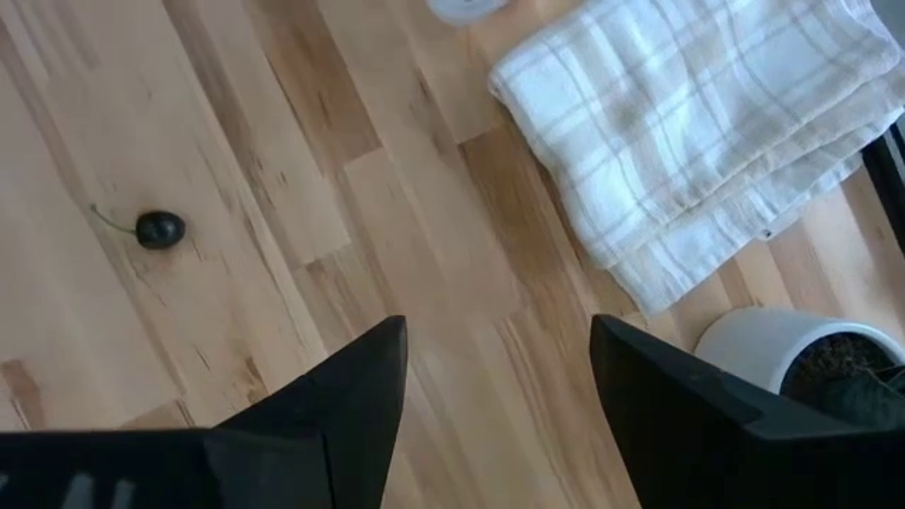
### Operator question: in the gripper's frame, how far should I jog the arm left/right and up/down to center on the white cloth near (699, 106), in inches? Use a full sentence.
The sideways and vertical offset from the gripper's axis to the white cloth near (699, 106) is 5.7 in right and 1.7 in up.

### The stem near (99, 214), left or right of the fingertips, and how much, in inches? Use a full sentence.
The left-right offset of the stem near (99, 214) with respect to the end effector is 9.3 in left.

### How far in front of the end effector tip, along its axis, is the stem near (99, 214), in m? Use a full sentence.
In the pointing direction, the distance still to close between the jaws and the stem near (99, 214) is 0.175 m.

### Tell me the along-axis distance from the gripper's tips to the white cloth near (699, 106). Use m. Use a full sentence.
The forward distance from the fingertips along the gripper's pointing direction to the white cloth near (699, 106) is 0.220 m.

